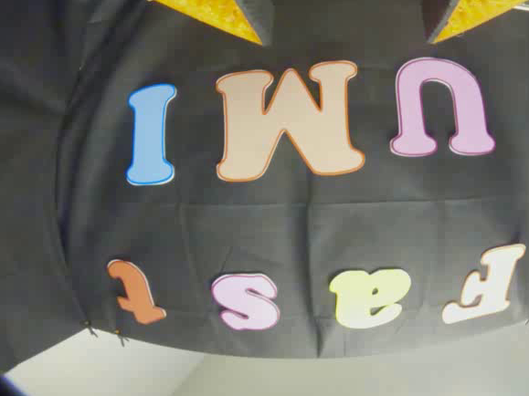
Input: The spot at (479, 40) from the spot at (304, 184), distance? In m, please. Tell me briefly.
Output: About 0.67 m apart.
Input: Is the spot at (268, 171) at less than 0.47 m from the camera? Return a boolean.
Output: False
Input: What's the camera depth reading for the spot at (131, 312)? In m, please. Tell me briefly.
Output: Approximately 0.97 m.
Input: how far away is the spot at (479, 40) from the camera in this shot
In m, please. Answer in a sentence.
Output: I'd estimate 0.54 m.
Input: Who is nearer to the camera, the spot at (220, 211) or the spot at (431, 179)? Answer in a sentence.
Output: The closer one is the spot at (431, 179).
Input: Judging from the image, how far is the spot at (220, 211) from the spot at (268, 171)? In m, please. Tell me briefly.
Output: About 0.18 m.
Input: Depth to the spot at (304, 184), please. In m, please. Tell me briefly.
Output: Approximately 0.73 m.
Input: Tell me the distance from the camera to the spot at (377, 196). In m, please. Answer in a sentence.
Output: I'd say 0.71 m.
